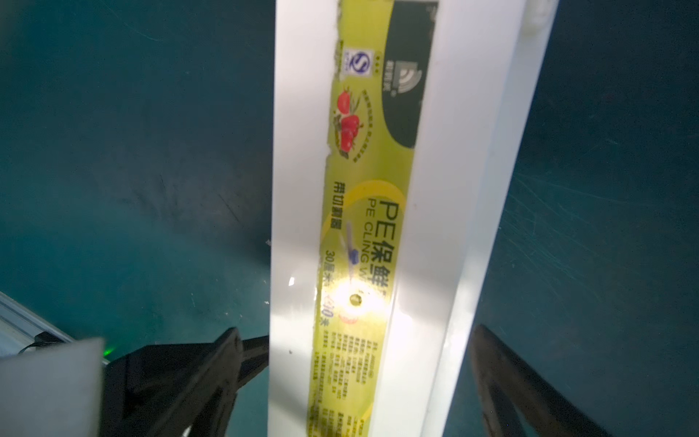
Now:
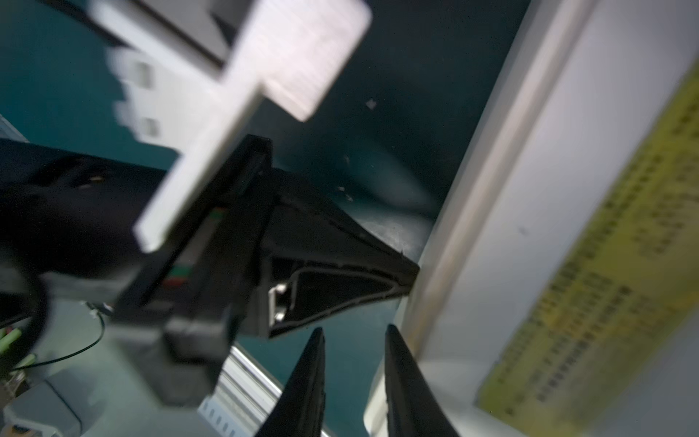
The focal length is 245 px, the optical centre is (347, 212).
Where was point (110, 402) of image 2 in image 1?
out of view
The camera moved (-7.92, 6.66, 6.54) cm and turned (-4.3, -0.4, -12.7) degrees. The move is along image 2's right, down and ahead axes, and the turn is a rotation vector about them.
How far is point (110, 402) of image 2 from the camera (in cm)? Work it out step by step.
Match in image 1: out of view, so can't triangulate
Estimated depth ≈ 38.2 cm
